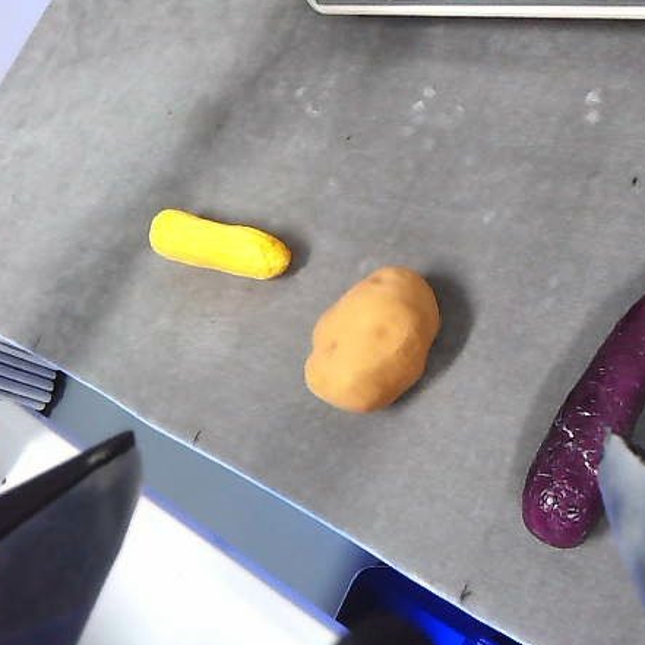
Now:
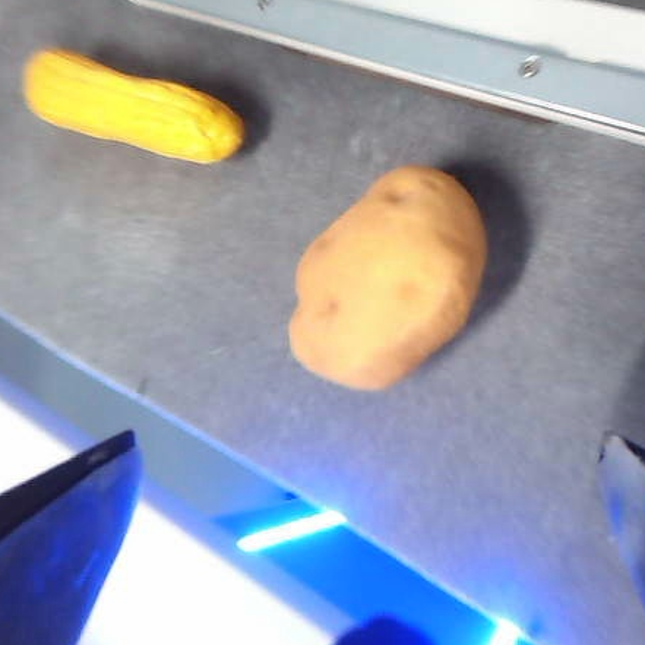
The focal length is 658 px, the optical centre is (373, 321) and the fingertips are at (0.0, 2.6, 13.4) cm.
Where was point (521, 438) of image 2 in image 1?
[460, 453]
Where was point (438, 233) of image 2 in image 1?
[402, 299]
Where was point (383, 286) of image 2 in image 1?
[365, 329]
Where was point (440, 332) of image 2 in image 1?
[403, 366]
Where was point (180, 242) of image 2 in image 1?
[238, 333]
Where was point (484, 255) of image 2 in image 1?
[437, 323]
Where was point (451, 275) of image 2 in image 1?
[409, 325]
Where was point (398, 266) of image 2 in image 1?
[375, 317]
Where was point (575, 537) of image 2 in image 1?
[494, 521]
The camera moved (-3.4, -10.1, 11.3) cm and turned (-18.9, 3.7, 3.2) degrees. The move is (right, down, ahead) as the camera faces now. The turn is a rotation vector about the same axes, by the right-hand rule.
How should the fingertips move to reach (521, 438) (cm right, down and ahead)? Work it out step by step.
Match in image 1: (460, 453)
Lens distortion: small
Corrected for the turn = (460, 453) rotated by (18.9, -3.7, -3.2) degrees = (417, 230)
Parallax in y = 230 - 438 = -208 px
Pixels from centre = 230 - 321 = -91 px
Depth = (focal length * move down - pixels from centre * move ahead) / parallax = (658 * (-10.1) - (-91) * 11.3) / (-208) = (-6645.8 - (-1028.3)) / (-208) = -5617.5 / (-208) = 27.0 cm
Right of the camera = (x - centre x) * depth / focal length = (521 - 373) * 27.0 / 658 = 6.1 cm
Down from the camera = (y - centre y) * depth / focal length = (438 - 321) * 27.0 / 658 = 4.8 cm
Offset = (right, down, depth) - fingertips = (6.1, 4.8, 27.0) - (0.0, 2.6, 13.4) = (6.1, 2.2, 13.6) cm
Between the fingers? no
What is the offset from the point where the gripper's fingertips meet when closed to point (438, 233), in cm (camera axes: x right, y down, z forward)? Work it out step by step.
Match in image 1: (402, 299)
Lens distortion: small
Corrected for the turn = (402, 299) rotated by (18.9, -3.7, -3.2) degrees = (352, 70)
Parallax in y = 70 - 233 = -163 px
Pixels from centre = 70 - 321 = -251 px
Depth = (focal length * move down - pixels from centre * move ahead) / parallax = (658 * (-10.1) - (-251) * 11.3) / (-163) = (-6645.8 - (-2836.3)) / (-163) = -3809.5 / (-163) = 23.4 cm
Right of the camera = (x - centre x) * depth / focal length = (438 - 373) * 23.4 / 658 = 2.3 cm
Down from the camera = (y - centre y) * depth / focal length = (233 - 321) * 23.4 / 658 = -3.1 cm
Offset = (right, down, depth) - fingertips = (2.3, -3.1, 23.4) - (0.0, 2.6, 13.4) = (2.3, -5.7, 10.0) cm
Between the fingers? no
